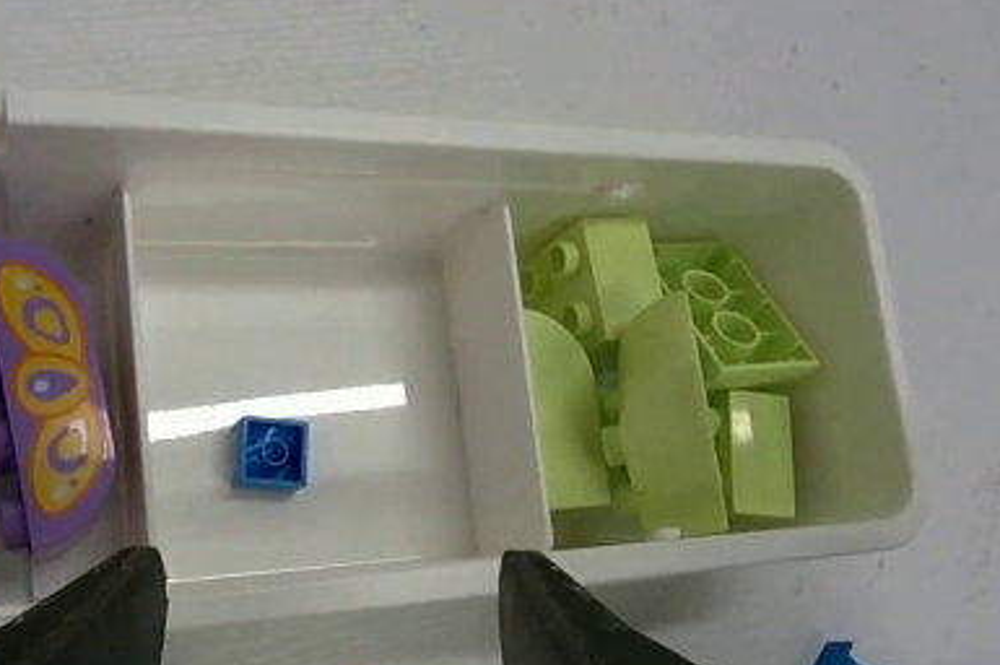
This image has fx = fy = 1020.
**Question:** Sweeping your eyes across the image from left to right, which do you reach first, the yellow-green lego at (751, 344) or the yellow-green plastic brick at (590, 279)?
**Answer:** the yellow-green plastic brick

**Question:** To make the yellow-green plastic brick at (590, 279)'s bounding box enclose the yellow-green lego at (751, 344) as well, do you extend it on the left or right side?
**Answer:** right

